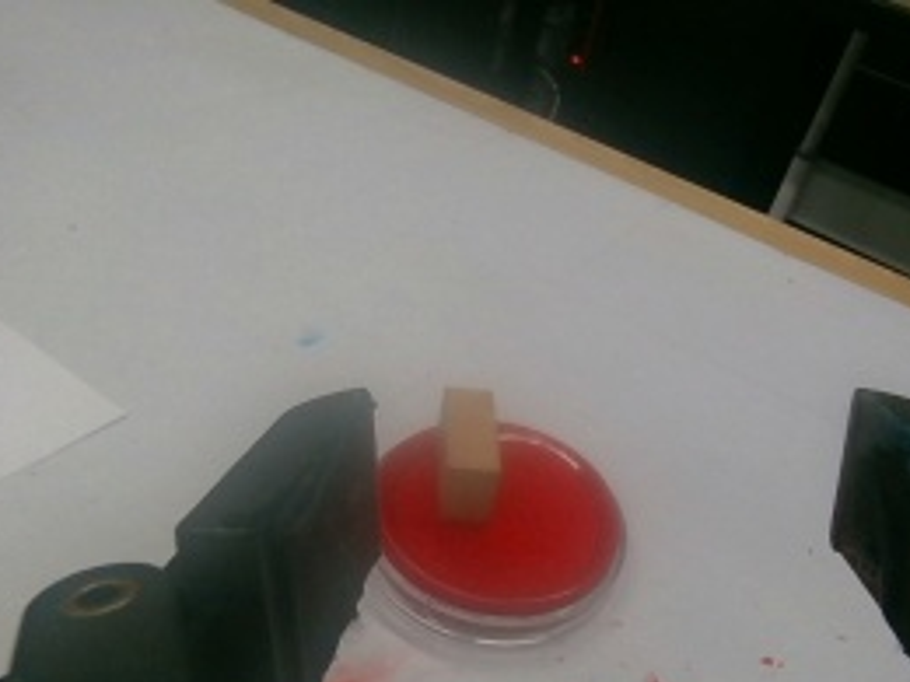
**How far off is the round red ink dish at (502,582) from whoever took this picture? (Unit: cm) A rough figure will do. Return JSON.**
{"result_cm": 21}

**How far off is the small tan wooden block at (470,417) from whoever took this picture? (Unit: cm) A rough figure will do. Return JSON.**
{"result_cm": 22}

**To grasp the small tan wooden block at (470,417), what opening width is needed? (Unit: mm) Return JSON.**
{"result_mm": 15}

